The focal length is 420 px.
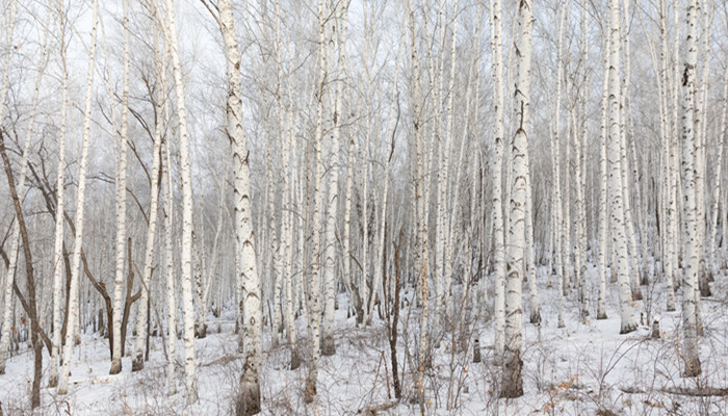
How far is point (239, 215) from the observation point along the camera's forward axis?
4.69 meters

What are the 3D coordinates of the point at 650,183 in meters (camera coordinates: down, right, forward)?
(-1.37, 16.10, 23.33)

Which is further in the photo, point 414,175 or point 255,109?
point 255,109

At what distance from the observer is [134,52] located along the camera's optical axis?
1070 cm

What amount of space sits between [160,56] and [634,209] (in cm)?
2098

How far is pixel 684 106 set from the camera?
4.66 meters

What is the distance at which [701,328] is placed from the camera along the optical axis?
18.9ft

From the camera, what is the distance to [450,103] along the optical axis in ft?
25.2

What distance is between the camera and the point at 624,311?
23.5ft

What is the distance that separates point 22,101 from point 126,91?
4371mm

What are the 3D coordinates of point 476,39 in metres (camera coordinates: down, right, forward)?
(-4.03, 2.69, 9.89)

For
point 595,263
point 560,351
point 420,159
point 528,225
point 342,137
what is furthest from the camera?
point 595,263

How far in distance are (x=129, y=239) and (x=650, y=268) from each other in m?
18.4

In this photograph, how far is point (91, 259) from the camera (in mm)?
23109

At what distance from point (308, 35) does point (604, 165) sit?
7.69m

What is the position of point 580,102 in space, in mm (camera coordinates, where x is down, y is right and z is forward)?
(-2899, 5954, 11398)

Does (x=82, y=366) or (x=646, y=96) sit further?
(x=646, y=96)

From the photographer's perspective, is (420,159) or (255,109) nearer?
(420,159)

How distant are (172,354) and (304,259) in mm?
2547

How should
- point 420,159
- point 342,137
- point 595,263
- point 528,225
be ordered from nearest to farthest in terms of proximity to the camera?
point 420,159, point 528,225, point 342,137, point 595,263

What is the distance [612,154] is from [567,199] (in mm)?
5905

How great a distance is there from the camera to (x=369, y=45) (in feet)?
35.0

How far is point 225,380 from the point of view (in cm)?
697
